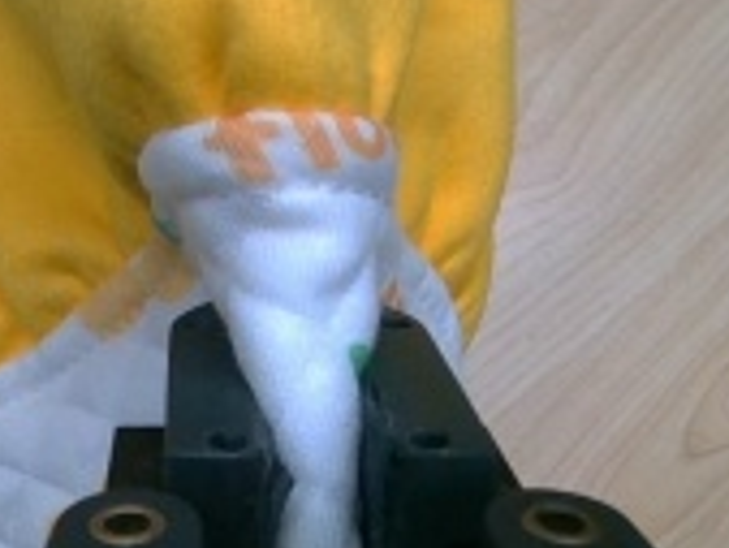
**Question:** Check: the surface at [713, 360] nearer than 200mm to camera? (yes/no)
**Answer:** no

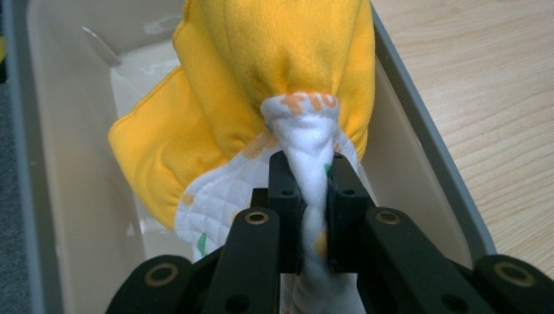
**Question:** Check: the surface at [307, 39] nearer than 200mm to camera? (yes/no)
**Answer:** yes

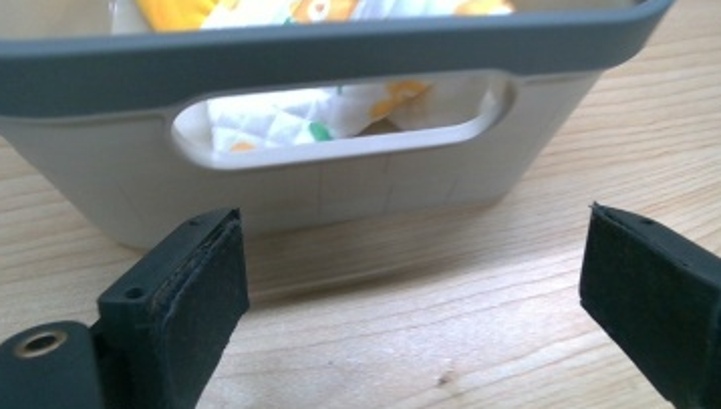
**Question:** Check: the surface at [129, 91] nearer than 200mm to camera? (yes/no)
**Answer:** yes

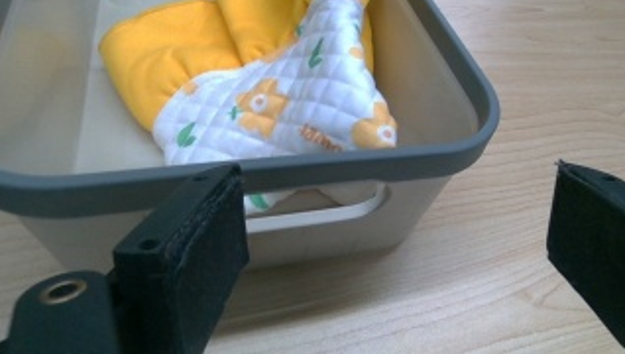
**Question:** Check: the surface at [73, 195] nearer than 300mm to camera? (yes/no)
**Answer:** yes

